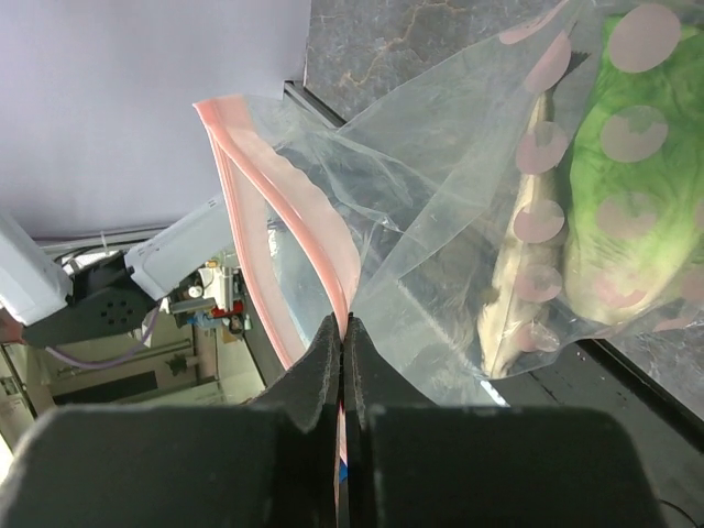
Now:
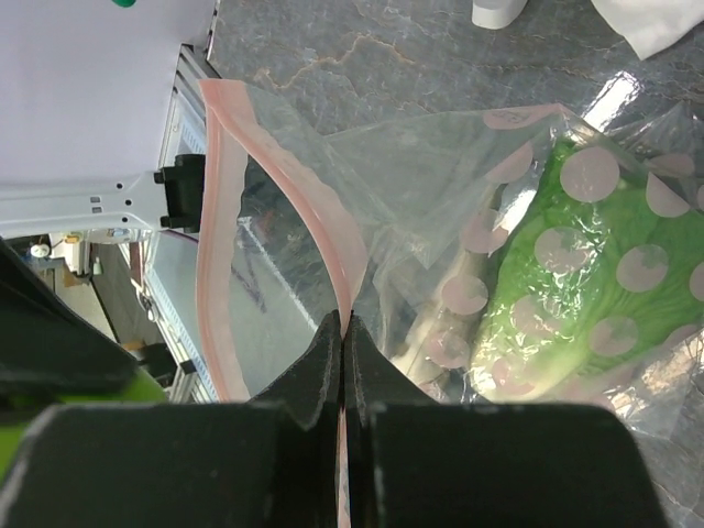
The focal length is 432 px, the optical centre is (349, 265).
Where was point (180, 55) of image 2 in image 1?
[285, 91]
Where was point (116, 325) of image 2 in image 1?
[265, 376]
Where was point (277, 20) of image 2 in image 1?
[351, 26]
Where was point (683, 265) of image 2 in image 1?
out of view
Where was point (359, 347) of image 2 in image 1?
on the gripper
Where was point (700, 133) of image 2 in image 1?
out of view
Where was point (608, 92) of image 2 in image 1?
out of view
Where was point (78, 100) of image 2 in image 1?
[209, 141]
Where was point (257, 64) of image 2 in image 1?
[341, 71]
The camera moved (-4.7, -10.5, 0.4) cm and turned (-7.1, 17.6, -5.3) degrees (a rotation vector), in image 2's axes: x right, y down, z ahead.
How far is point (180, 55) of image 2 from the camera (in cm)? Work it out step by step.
Same point in image 1: (285, 91)
Lens distortion: small
With the camera's turn undone = (285, 91) rotated by (7.1, -17.6, 5.3) degrees = (151, -9)
Shift in y = -9 - 55 = -64 px
Pixels from centre = -9 - 265 = -274 px
Depth = (focal length * move down - pixels from centre * move ahead) / shift = (432 * (-10.5) - (-274) * 0.4) / (-64) = (-4536 - (-109.6)) / (-64) = -4426.4 / (-64) = 69.2 cm
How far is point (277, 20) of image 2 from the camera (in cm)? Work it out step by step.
Same point in image 1: (351, 26)
Lens distortion: small
With the camera's turn undone = (351, 26) rotated by (7.1, -17.6, 5.3) degrees = (237, -67)
Shift in y = -67 - 20 = -87 px
Pixels from centre = -67 - 265 = -332 px
Depth = (focal length * move down - pixels from centre * move ahead) / shift = (432 * (-10.5) - (-332) * 0.4) / (-87) = (-4536 - (-132.8)) / (-87) = -4403.2 / (-87) = 50.6 cm
